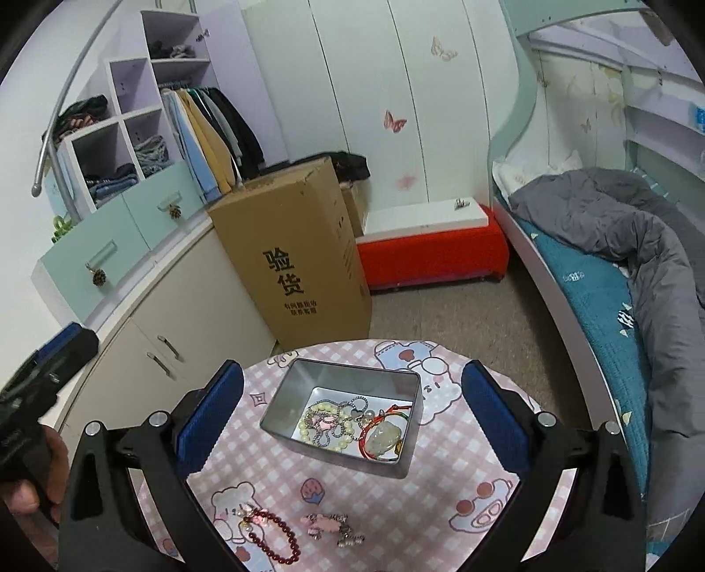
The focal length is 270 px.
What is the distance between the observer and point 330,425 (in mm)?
284

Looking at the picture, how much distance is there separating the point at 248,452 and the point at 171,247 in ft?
2.898

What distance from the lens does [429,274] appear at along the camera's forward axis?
138.3cm

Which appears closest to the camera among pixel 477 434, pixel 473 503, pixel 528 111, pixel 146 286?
pixel 473 503

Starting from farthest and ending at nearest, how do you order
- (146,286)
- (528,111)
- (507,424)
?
(528,111) → (146,286) → (507,424)

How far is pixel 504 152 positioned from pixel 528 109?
0.320 meters

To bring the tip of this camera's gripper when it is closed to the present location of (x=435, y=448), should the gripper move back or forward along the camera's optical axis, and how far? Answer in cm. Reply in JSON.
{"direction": "forward", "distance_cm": 10.7}

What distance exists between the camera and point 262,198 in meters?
0.838

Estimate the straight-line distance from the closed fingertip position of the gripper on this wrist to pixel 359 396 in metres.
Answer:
0.203

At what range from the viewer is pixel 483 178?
1.336 meters

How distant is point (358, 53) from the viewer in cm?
100.2

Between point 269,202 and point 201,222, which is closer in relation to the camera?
point 269,202

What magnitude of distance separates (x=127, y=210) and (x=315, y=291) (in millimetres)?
790

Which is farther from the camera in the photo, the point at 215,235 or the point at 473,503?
the point at 215,235

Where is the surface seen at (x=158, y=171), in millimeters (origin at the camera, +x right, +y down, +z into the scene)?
(-758, -455, 799)

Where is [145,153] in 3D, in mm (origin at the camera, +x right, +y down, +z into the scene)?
(-810, -524, 743)

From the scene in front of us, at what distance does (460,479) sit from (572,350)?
0.734 metres

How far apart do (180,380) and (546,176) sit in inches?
71.55

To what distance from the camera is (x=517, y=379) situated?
36.14 inches

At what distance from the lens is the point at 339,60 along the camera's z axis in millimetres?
1037

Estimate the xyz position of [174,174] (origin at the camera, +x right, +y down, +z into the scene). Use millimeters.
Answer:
(-704, -449, 848)

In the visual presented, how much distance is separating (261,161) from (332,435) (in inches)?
54.35

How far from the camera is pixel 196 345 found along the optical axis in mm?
824

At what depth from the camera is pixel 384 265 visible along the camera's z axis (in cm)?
137.4

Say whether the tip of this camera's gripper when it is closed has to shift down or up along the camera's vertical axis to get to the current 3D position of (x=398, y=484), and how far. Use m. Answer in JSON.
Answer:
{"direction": "down", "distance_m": 0.160}

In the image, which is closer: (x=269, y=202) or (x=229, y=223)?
(x=269, y=202)

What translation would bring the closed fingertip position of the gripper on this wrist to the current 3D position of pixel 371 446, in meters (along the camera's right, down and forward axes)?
(0.020, 0.133, 0.124)
